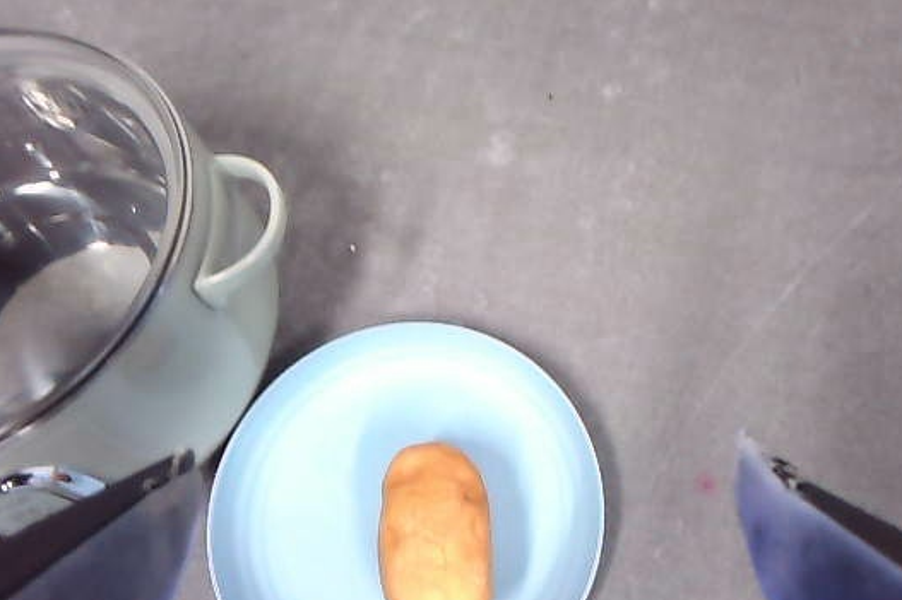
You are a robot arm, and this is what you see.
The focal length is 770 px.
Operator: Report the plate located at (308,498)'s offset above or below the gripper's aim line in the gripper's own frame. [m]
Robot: 0.165 meters down.
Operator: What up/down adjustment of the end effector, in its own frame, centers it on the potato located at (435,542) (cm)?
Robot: 14.5 centimeters down.
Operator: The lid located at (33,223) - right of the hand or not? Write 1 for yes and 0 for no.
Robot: 0
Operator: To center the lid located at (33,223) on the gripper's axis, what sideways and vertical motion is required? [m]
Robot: 0.259 meters left, 0.038 meters down.
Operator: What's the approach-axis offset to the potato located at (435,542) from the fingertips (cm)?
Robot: Around 17.1 centimeters.
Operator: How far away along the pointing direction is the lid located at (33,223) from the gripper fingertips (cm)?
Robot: Around 33.3 centimeters.
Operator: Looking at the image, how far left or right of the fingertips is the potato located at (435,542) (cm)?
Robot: 1.7 centimeters left.
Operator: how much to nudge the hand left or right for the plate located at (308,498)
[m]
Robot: 0.088 meters left.
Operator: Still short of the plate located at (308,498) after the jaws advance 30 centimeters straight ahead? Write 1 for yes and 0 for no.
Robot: 0
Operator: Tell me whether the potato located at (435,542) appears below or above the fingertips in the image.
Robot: Below.
